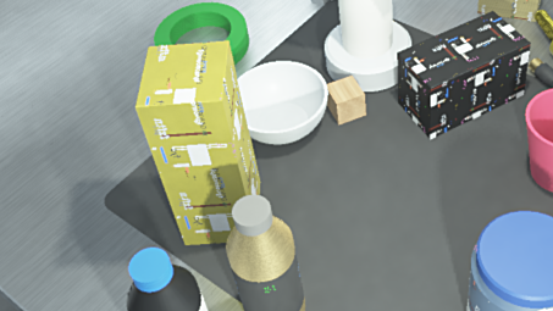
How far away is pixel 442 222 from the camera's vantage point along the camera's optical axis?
75.8 centimetres

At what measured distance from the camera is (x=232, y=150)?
67.2 cm

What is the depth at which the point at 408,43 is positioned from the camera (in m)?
0.88

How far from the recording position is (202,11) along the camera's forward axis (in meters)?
0.98

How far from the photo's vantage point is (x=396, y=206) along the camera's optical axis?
777mm

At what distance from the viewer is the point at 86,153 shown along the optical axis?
879mm

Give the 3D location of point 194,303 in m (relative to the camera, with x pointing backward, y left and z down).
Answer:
(-0.622, 0.063, 0.113)

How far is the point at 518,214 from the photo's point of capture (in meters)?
0.63

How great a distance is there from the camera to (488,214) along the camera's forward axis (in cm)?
75.7

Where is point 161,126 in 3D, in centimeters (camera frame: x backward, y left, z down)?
(-65.1, 9.4, -2.4)

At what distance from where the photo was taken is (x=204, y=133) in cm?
65.7
